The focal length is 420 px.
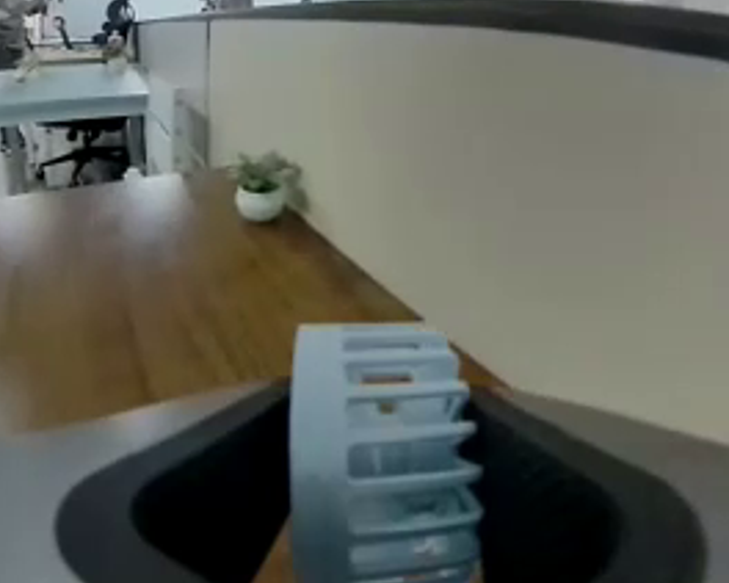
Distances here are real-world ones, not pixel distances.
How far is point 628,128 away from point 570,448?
19.2cm

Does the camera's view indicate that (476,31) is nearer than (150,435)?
No

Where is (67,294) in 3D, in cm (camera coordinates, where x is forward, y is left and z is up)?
(36.5, 28.5, -1.6)

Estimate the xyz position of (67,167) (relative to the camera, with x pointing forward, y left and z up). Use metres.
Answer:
(2.576, 2.158, 0.779)

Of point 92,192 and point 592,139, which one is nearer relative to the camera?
point 592,139

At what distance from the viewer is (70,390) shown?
279mm

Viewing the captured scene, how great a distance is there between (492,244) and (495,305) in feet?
0.15

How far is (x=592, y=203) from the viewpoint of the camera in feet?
0.72

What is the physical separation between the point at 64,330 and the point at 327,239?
0.30 m

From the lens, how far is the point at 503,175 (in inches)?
10.46

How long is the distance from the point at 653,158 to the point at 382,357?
0.605 ft

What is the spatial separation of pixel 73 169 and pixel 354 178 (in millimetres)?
3044

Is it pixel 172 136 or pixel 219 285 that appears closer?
pixel 219 285

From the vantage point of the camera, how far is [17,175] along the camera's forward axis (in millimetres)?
2187

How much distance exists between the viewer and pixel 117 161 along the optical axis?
2.58 m

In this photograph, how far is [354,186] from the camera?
1.398ft

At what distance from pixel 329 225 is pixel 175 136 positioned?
0.55 meters

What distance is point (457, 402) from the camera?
3.82 inches

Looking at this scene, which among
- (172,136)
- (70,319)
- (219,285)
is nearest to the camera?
(70,319)

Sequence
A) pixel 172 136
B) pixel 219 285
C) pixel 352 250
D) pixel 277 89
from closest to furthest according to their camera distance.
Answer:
pixel 219 285, pixel 352 250, pixel 277 89, pixel 172 136

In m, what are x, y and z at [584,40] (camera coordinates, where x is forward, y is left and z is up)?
(0.188, -0.127, 0.137)

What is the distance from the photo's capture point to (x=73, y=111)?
42.74 inches

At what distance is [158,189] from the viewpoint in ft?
1.97
